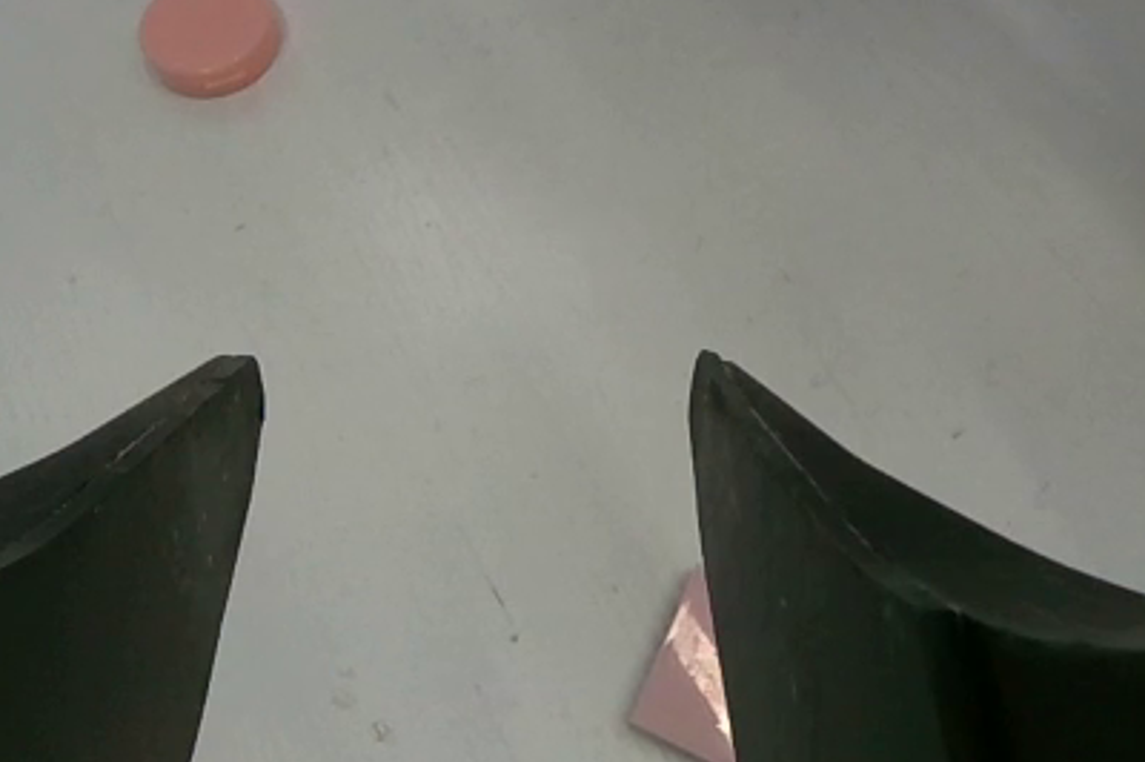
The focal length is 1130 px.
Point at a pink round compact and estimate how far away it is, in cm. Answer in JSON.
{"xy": [210, 32], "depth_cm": 45.6}
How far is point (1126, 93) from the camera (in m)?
0.425
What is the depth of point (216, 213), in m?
0.433
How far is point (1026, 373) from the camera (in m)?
0.375
